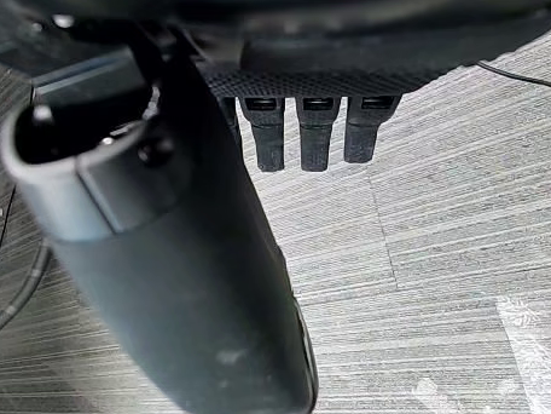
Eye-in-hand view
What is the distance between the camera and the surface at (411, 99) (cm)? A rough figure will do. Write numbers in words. Sixty-four centimetres
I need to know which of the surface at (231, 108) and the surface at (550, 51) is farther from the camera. The surface at (550, 51)
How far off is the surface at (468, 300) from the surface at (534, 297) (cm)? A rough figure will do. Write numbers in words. Nine centimetres
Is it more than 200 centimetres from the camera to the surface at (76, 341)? No
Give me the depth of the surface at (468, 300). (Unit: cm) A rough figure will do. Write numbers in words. Fifty-seven centimetres
